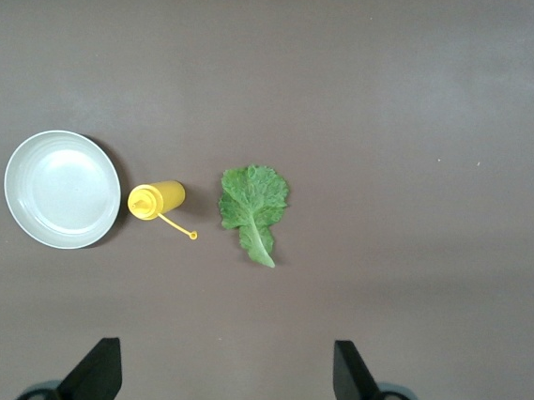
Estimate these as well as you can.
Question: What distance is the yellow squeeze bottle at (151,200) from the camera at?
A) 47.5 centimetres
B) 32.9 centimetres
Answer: A

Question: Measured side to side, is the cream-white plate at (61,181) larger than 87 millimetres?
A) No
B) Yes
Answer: B

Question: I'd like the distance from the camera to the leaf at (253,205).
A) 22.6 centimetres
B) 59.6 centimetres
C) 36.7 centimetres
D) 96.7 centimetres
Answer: B

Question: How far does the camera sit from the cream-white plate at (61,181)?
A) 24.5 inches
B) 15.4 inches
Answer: A

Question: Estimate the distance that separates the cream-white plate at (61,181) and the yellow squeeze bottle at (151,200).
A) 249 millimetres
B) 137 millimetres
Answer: A

